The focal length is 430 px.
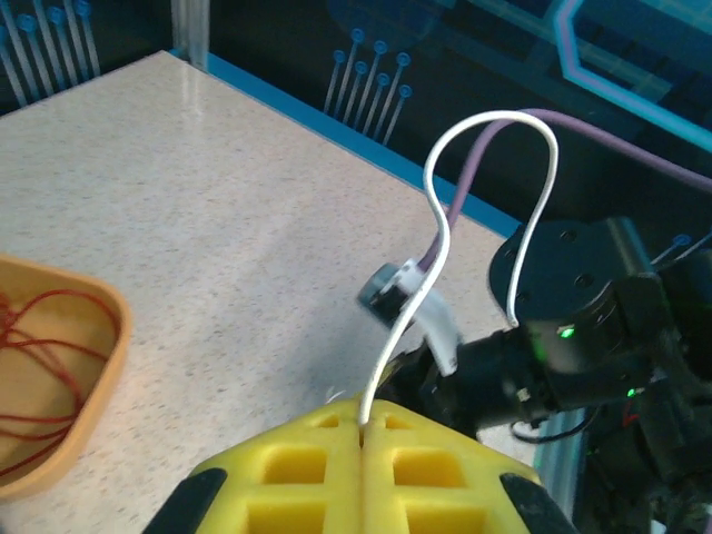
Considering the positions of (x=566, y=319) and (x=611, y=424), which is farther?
(x=611, y=424)

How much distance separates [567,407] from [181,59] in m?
0.737

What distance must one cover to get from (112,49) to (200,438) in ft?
1.820

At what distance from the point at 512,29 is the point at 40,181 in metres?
0.563

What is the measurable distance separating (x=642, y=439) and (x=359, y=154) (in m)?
0.497

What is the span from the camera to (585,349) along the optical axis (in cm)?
20.2

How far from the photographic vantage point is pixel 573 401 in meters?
0.246

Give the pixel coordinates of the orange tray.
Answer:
(106, 367)

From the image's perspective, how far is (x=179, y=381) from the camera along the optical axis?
14.90 inches

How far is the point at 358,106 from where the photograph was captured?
0.667m

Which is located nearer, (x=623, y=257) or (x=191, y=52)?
(x=623, y=257)

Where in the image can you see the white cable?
(495, 115)

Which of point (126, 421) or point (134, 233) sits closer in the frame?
point (126, 421)

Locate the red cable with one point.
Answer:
(43, 344)

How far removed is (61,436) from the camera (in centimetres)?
32.0

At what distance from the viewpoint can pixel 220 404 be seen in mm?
376

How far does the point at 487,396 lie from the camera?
264 millimetres

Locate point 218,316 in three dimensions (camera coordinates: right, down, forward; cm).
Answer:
(-13.5, 4.9, 42.5)

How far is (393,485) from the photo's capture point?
0.060 meters

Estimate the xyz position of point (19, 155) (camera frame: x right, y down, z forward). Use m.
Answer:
(-0.376, -0.124, 0.479)
